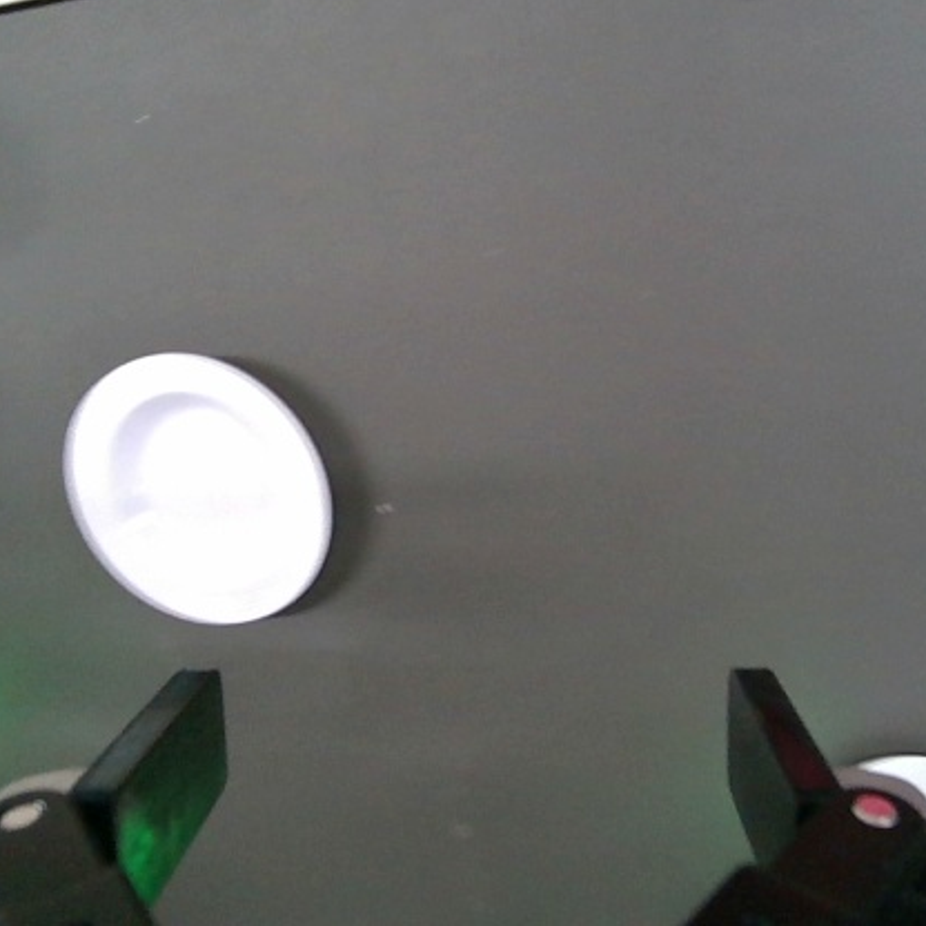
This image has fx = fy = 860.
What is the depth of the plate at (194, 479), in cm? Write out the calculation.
True size ~ 22.0 cm
Edge pixels: (133, 361), (262, 617)
Apparent size = sqrt((262 - 133)**2 + (617 - 361)**2) = 287 px
Depth = focal length * true size / apparent size = 860 * 22.0 / 287 = 65.9 cm
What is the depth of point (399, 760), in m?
0.73
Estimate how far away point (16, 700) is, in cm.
81.5
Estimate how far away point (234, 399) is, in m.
0.63
